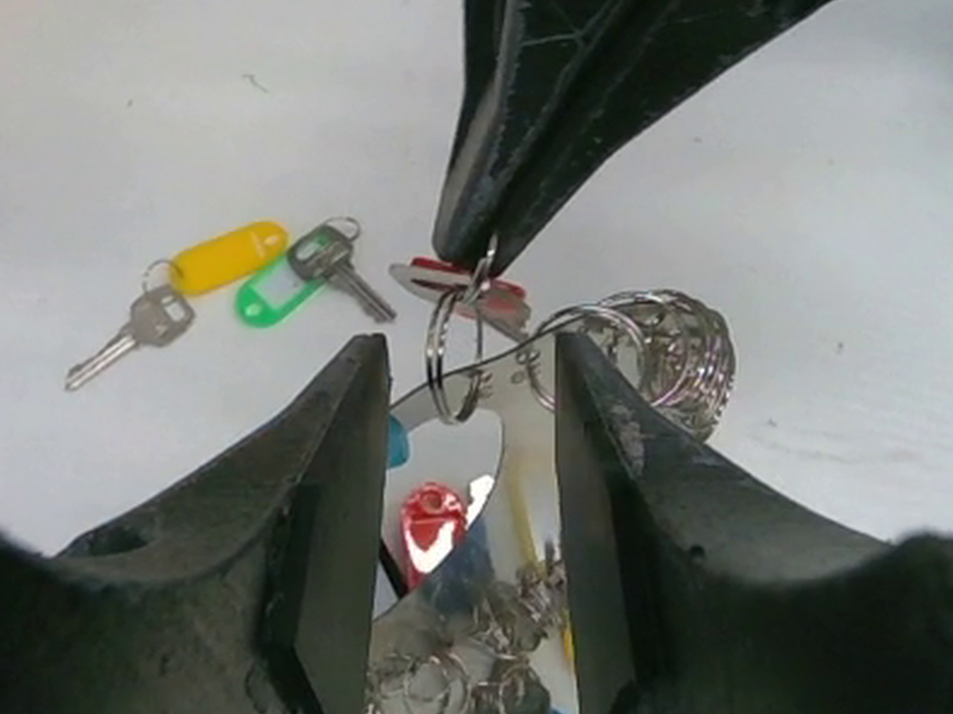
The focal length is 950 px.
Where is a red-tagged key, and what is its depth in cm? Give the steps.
Position in the image: (433, 514)
Opposite edges: (430, 483), (438, 564)
Size in the image = √((438 − 430)² + (564 − 483)²) = 81 px
Physical size ≈ 2.6 cm
Depth = focal length × physical size / size in the image = 950 × 2.6 / 81 = 30.5 cm
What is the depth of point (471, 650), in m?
0.284
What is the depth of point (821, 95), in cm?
39.9
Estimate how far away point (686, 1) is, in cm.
10.8
